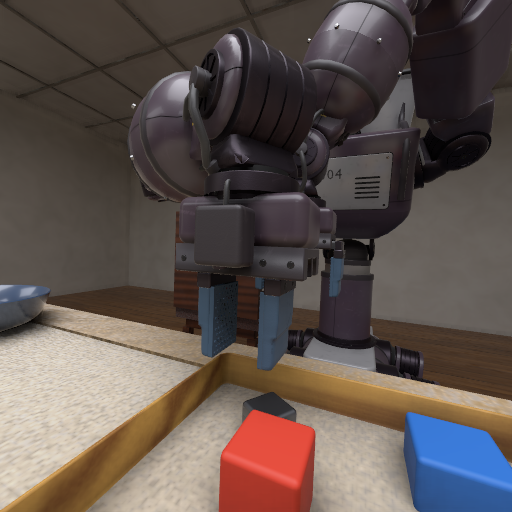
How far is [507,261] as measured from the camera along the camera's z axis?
2849 mm

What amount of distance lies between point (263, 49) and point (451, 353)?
293.7 centimetres

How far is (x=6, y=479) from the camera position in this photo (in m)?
0.140

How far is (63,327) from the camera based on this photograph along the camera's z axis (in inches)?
14.64

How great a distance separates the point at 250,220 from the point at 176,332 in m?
0.277

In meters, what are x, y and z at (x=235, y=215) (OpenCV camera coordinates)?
(-0.011, -0.023, 0.142)

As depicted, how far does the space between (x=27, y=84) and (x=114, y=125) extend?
1.134m

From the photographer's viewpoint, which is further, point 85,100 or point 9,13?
point 85,100

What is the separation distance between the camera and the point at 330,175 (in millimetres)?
663

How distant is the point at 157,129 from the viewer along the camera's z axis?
222mm

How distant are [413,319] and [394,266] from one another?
0.696 meters

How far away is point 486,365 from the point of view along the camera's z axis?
2.072m

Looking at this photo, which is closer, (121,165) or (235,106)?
(235,106)

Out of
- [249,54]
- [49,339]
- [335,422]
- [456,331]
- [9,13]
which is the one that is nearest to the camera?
[249,54]

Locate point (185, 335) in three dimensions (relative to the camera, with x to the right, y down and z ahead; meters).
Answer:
(-0.099, 0.112, 0.359)

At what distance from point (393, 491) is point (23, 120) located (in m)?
5.040

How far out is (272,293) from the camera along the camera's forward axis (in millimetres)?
163

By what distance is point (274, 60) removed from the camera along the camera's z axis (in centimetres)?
15.4

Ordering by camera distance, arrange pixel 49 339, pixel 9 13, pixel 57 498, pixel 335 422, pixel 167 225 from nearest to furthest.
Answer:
pixel 57 498 → pixel 335 422 → pixel 49 339 → pixel 9 13 → pixel 167 225

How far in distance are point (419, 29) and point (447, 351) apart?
272.2 centimetres

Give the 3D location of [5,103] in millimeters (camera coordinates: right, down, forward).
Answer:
(-3223, -1962, 3294)

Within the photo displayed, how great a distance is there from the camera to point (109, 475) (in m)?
0.137
